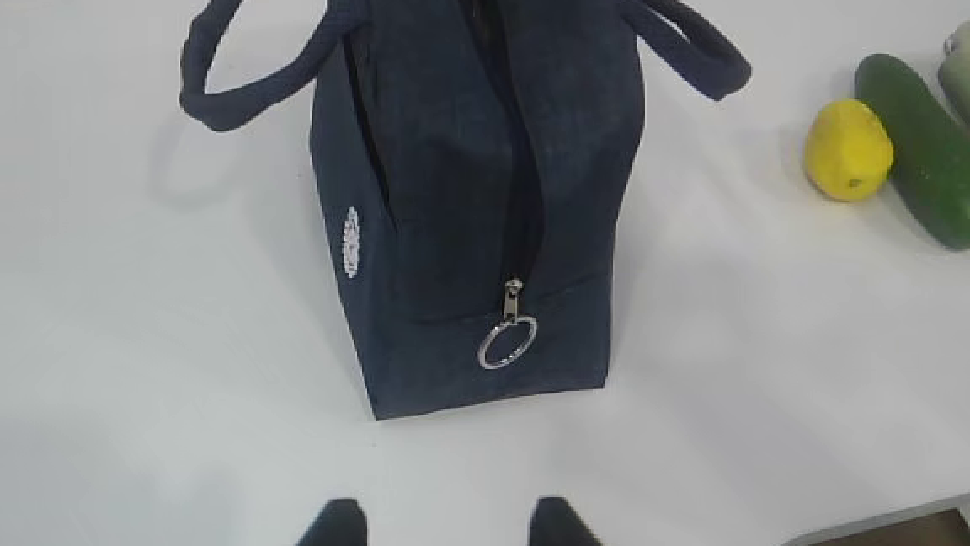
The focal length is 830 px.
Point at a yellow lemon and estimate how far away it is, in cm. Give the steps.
Location: (847, 147)
Endpoints: (848, 98), (848, 201)
Size in pixels = 201 - 98 = 103 px
True size ~ 6.1 cm
Distance from the camera = focal length * true size / size in pixels = 830 * 6.1 / 103 = 49.2 cm
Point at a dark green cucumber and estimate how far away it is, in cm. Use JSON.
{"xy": [920, 123], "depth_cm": 48.7}
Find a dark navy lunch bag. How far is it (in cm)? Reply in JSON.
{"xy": [474, 184], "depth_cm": 30.5}
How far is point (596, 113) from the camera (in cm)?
30.3
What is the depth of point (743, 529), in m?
0.39
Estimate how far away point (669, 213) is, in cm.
49.9
